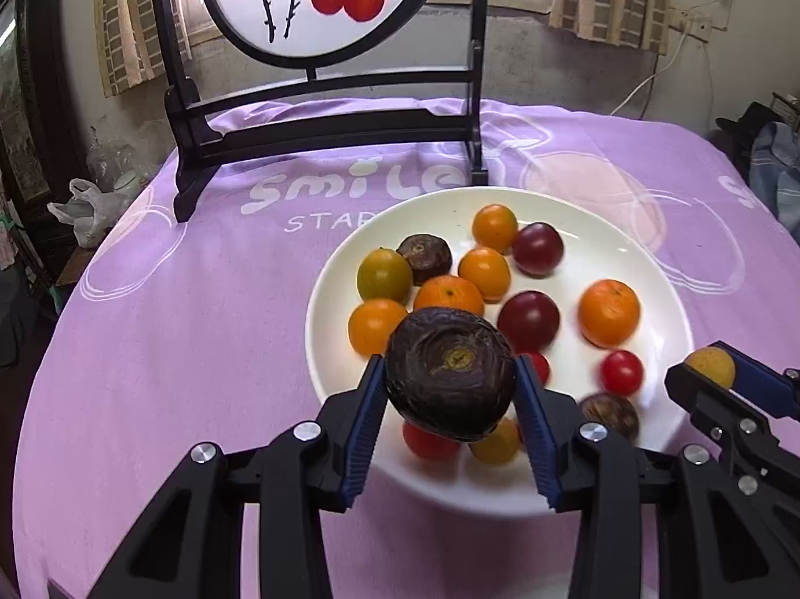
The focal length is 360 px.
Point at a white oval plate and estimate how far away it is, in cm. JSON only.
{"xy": [597, 249], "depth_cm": 27.7}
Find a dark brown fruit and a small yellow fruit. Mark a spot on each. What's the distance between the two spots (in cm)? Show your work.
Dark brown fruit: at (449, 380), depth ≈ 10.4 cm
Small yellow fruit: at (713, 362), depth ≈ 11.9 cm
Offset across the image ≈ 11.3 cm
Depth offset = 11.9 - 10.4 = 1.5 cm
Straight-line distance = √(offset across the image² + depth offset²) = √(11.3² + 1.5²) = 11.4 cm
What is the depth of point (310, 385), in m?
0.207
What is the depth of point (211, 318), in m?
0.233
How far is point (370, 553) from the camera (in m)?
0.142
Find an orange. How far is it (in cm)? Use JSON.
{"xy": [610, 307], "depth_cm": 20.9}
